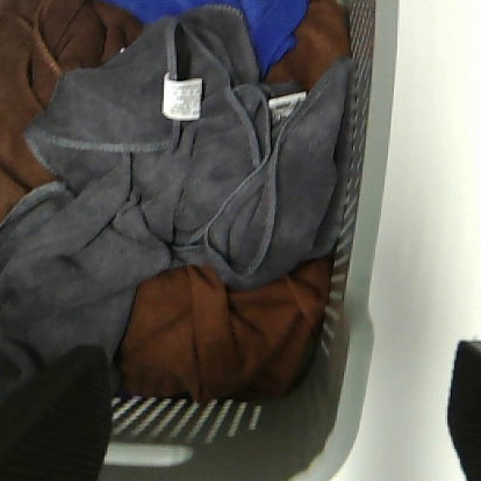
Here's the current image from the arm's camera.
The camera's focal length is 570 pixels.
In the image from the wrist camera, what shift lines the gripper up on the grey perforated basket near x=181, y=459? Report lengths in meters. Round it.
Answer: I'd say 0.04 m left and 0.12 m down.
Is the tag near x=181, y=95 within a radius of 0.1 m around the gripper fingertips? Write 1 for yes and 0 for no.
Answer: 0
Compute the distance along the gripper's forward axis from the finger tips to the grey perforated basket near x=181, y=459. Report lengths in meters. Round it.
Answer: About 0.11 m, forward only.
